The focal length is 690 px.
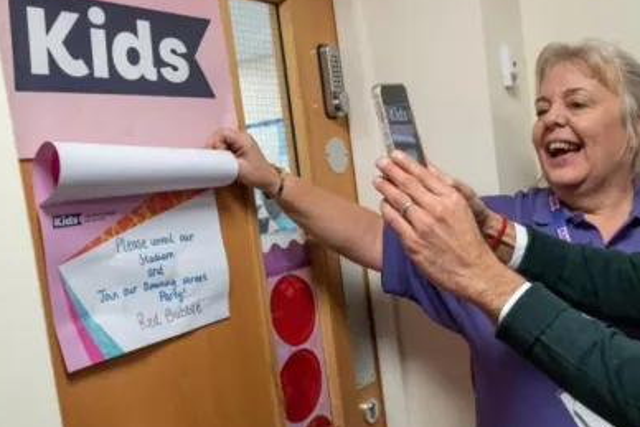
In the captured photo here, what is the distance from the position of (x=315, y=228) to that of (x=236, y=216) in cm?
14

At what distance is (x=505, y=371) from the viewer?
1148mm

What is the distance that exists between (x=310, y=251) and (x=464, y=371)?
0.43 meters

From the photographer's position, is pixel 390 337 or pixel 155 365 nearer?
pixel 155 365

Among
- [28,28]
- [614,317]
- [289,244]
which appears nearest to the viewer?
[28,28]

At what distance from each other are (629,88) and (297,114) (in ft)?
2.04

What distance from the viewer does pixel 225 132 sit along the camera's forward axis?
3.53ft

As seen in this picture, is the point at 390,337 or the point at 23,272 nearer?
the point at 23,272

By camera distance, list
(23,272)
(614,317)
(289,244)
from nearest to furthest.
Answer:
(23,272), (614,317), (289,244)

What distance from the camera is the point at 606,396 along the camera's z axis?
712mm

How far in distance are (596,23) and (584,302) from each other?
0.70 m

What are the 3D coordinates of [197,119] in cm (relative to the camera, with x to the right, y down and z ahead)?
(-18, -14, 106)

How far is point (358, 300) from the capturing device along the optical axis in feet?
4.62

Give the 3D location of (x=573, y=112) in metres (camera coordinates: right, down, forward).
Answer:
(0.47, -0.18, 1.23)

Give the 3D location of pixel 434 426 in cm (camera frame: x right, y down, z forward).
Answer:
(25, 45, 144)

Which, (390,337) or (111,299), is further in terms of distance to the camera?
(390,337)

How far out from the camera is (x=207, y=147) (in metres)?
1.07

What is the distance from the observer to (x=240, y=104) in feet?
3.75

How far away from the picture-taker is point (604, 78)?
1249mm

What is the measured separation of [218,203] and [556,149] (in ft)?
2.04

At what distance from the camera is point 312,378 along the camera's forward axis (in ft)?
4.12

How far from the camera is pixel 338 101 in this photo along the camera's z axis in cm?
137

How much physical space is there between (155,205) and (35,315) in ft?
1.18
